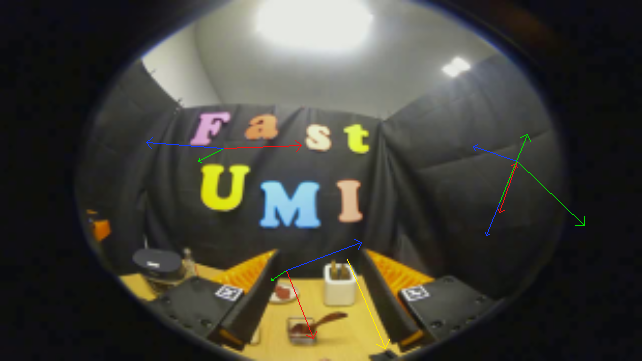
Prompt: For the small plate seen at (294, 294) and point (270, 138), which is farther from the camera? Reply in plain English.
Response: Point (270, 138) is further away.

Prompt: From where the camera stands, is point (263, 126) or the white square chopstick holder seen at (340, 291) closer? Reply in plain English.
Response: The nearer one is the white square chopstick holder seen at (340, 291).

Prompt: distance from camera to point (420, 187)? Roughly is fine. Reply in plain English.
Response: 86 cm from the camera.

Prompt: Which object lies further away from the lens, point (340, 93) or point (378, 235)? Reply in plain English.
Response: That's point (340, 93).

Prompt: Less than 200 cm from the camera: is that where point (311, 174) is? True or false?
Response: True.

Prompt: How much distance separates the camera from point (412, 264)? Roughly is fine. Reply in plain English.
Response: About 74 cm from the camera.

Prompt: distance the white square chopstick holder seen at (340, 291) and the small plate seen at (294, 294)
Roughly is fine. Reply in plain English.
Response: About 23 cm.

